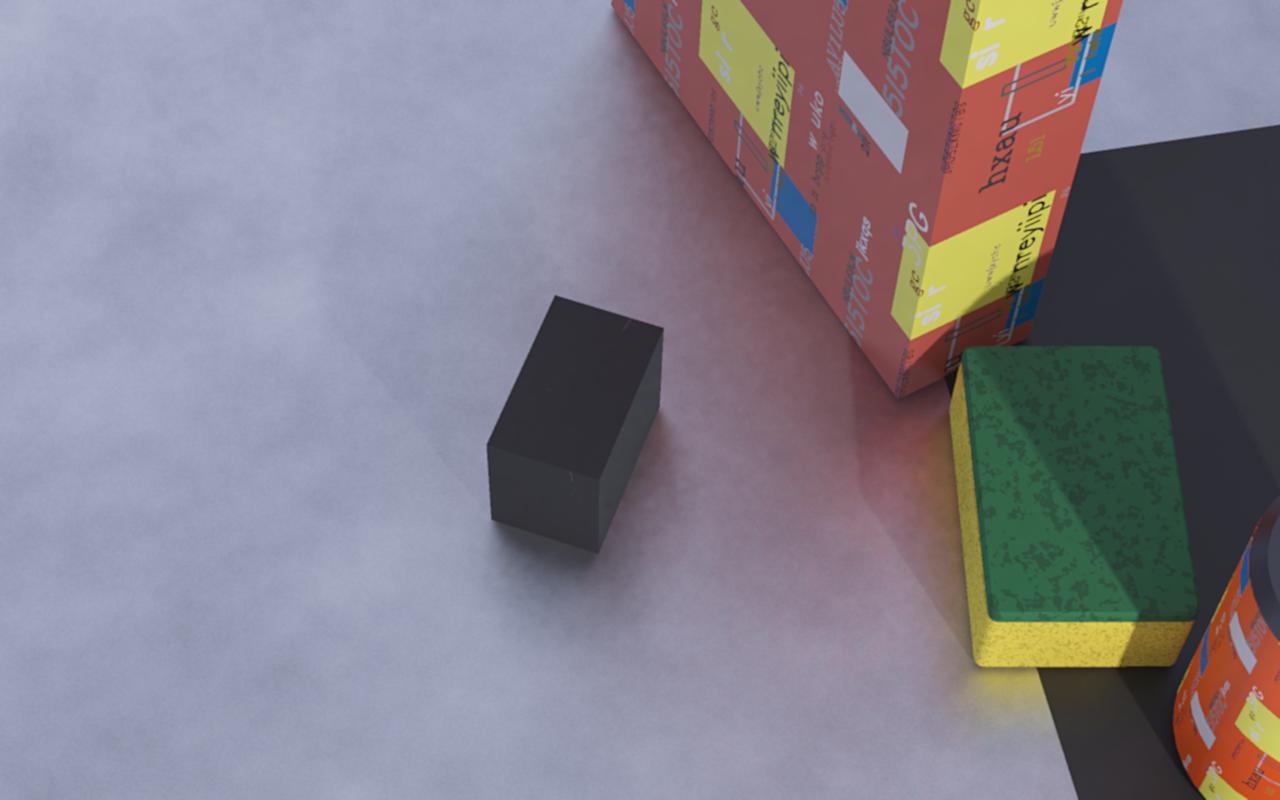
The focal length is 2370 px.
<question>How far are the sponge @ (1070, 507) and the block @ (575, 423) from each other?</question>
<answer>My estimate is 15.8 cm.</answer>
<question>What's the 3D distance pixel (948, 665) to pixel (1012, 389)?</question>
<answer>My estimate is 9.2 cm.</answer>
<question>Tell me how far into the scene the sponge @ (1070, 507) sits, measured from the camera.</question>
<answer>Approximately 74.8 cm.</answer>
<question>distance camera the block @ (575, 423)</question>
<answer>Its depth is about 75.0 cm.</answer>
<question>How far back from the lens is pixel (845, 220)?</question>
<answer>Somewhere near 78.9 cm.</answer>
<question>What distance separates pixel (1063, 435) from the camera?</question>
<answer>It's 76.2 cm away.</answer>
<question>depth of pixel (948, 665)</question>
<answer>I'd estimate 75.9 cm.</answer>
